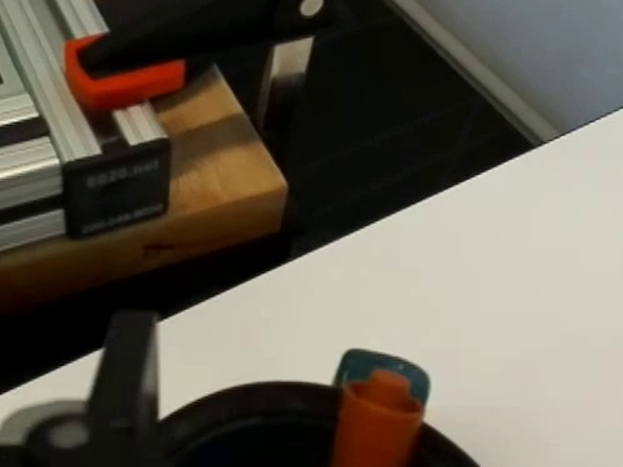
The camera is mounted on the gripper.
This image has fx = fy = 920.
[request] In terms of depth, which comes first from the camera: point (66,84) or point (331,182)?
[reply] point (66,84)
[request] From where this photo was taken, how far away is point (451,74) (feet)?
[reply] 5.2
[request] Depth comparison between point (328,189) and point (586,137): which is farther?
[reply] point (328,189)
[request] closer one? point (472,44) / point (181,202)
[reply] point (181,202)
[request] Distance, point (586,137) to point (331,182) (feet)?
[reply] 3.3
